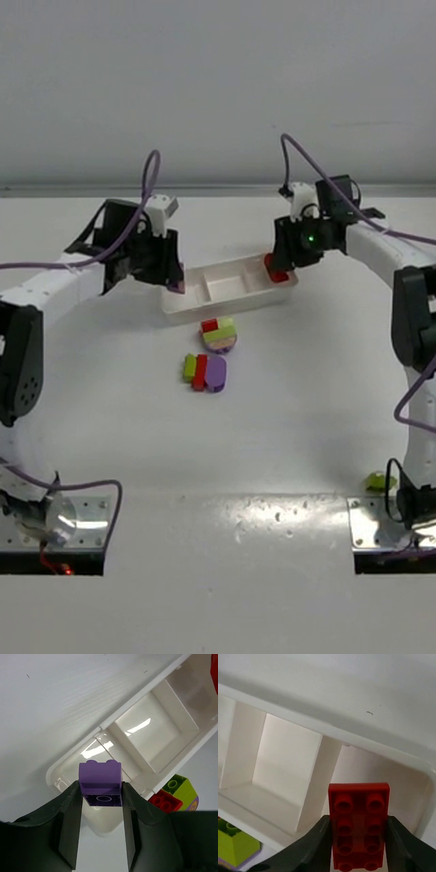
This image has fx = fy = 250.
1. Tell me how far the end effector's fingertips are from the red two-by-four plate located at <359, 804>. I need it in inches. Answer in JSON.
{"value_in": 0.9}
